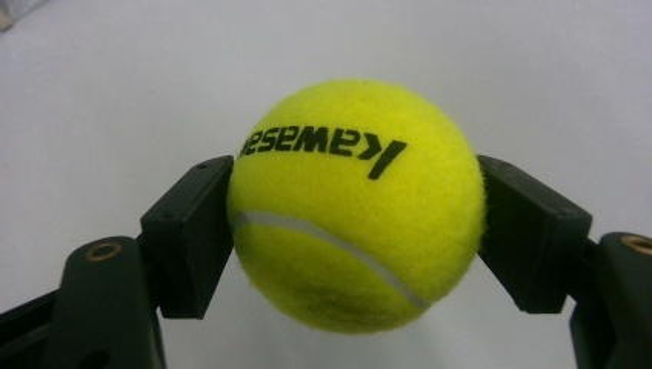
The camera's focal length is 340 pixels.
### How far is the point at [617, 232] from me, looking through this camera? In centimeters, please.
~6.8 cm

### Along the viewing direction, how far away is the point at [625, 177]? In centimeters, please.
~19.3 cm

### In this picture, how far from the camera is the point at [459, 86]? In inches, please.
~8.0 in

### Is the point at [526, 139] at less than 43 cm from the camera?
Yes

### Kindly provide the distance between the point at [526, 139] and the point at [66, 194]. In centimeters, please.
~27.7 cm

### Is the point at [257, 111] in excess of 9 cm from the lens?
Yes

